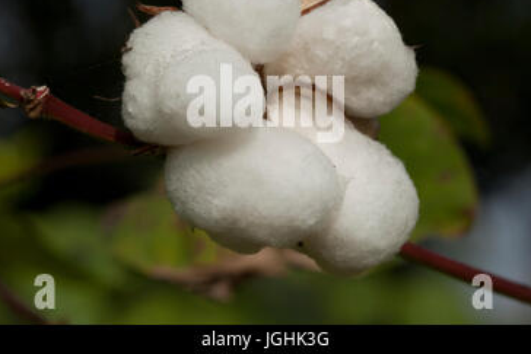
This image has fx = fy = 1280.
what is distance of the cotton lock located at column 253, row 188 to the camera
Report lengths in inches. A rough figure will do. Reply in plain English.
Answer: The estimated depth of the cotton lock located at column 253, row 188 from the camera is 10 inches.
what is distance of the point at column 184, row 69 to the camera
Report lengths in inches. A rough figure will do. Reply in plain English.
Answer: The estimated depth of the point at column 184, row 69 from the camera is 10 inches.
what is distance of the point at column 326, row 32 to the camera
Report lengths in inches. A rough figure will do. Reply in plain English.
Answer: The estimated depth of the point at column 326, row 32 from the camera is 11 inches.
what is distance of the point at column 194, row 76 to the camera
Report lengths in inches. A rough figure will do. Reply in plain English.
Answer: The estimated depth of the point at column 194, row 76 from the camera is 10 inches.
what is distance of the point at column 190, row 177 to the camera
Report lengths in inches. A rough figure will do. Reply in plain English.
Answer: The estimated depth of the point at column 190, row 177 from the camera is 11 inches.
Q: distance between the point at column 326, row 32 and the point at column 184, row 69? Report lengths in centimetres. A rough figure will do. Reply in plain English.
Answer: The segment joining the point at column 326, row 32 and the point at column 184, row 69 has a length of 4 centimetres.
